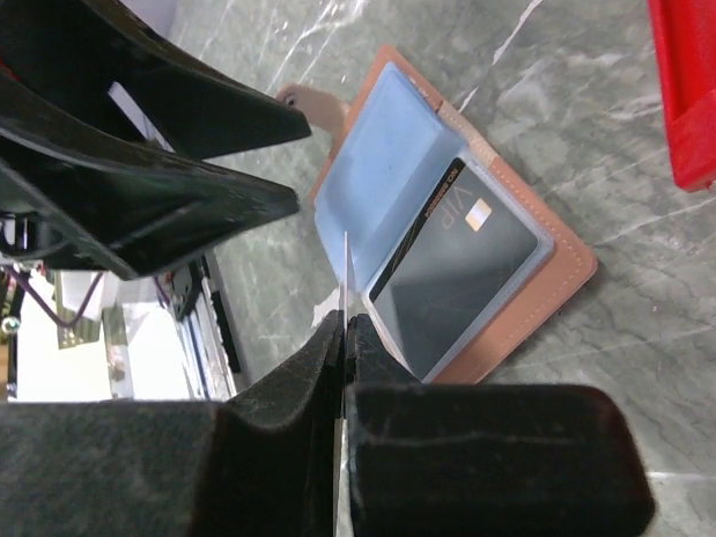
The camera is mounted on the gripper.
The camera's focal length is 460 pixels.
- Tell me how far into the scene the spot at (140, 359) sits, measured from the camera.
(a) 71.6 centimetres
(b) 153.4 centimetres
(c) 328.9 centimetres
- a
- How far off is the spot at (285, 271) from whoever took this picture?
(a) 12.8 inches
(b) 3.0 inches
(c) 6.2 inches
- a
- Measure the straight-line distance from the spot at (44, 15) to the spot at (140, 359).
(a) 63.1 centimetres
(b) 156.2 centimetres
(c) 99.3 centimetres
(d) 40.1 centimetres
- a
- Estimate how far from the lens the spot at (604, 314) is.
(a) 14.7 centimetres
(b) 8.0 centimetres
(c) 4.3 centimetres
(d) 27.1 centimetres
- a
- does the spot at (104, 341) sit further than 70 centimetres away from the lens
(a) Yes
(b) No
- a
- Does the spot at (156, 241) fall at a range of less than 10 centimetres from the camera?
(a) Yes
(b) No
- b
